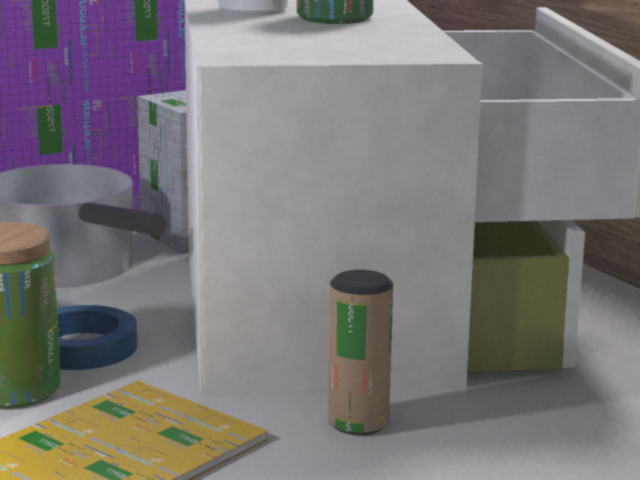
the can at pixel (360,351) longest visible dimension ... 0.14 meters
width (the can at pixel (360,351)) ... 0.05 meters
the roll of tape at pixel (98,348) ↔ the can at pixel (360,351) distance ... 0.29 meters
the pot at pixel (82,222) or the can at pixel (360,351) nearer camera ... the can
